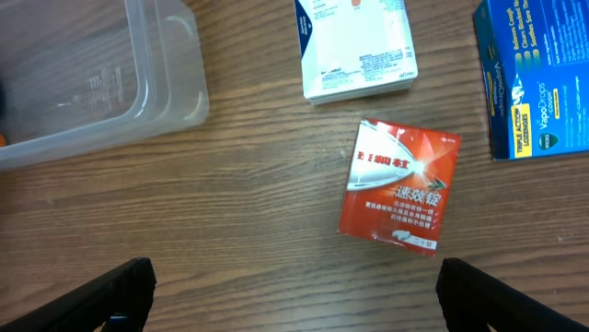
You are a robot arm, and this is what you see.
**Question:** Is a 10 cm forward movement of the gripper going to overshoot the container at (103,83) with the fingertips? Write 1 for yes and 0 for no.
**Answer:** 0

**Question:** With respect to the container at (103,83), is the white box at (359,63) on the right or the left as seen in the photo?
**Answer:** right

**Question:** hey, quick one: if someone slid the red box at (406,156) over to the container at (103,83), would it be getting closer to the camera or farther from it?
**Answer:** farther

**Question:** If the gripper moves to the left, does it get farther from the red box at (406,156)? Write 1 for yes and 0 for no.
**Answer:** 1

**Question:** which way should the gripper go, right or left, to line up with the blue box at (532,31)?
**Answer:** right

